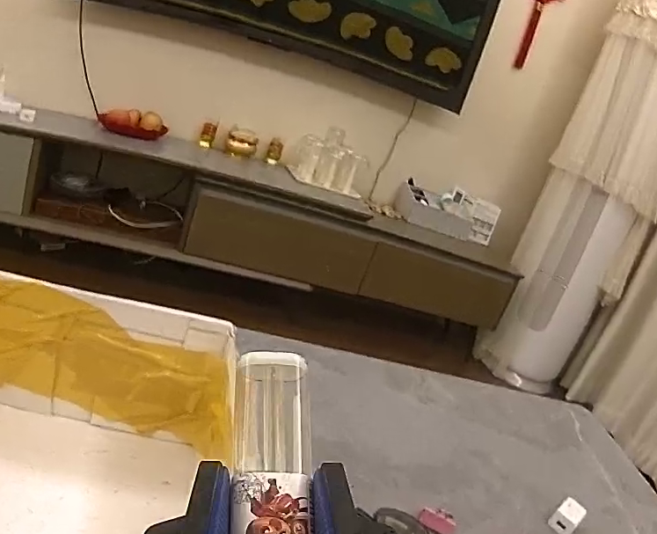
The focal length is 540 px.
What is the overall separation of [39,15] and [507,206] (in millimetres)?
1921

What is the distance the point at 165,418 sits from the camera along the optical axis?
0.411 m

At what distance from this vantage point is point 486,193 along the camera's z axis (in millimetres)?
2148

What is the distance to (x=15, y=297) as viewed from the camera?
1.129 ft

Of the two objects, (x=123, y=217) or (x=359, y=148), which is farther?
(x=359, y=148)

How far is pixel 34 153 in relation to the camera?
136.3 centimetres

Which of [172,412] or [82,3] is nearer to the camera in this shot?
[172,412]

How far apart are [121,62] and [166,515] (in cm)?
164.6

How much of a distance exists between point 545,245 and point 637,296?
0.434 metres

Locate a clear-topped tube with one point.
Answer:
(272,533)

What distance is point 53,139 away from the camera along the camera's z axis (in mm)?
1356

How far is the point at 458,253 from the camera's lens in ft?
5.978

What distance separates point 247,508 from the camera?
0.105m

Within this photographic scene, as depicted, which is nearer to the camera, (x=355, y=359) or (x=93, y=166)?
(x=355, y=359)

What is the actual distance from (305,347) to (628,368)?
1.715 metres

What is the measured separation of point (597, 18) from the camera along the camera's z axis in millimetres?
1945

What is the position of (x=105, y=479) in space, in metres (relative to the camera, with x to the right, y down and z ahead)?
(-0.164, 0.154, 0.352)

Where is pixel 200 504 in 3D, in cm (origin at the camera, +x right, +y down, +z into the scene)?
(-2.4, 4.6, 9.5)
